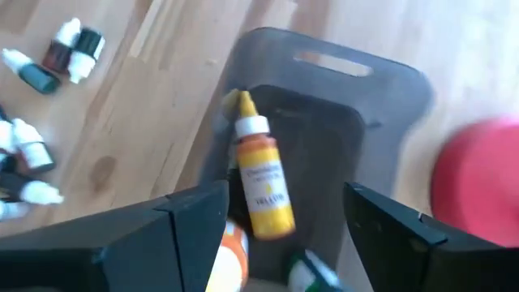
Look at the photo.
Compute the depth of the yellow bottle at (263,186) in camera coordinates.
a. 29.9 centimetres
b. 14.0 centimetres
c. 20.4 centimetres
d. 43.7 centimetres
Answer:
c. 20.4 centimetres
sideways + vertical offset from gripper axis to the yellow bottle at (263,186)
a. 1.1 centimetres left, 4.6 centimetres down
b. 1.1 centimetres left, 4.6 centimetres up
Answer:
a. 1.1 centimetres left, 4.6 centimetres down
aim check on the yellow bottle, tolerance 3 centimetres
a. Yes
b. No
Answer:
b. No
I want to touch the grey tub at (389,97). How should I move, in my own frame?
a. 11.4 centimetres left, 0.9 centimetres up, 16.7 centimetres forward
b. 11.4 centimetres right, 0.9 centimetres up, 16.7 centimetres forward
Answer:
b. 11.4 centimetres right, 0.9 centimetres up, 16.7 centimetres forward
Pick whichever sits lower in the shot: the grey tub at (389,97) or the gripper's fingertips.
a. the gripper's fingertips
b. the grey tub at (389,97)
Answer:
a. the gripper's fingertips
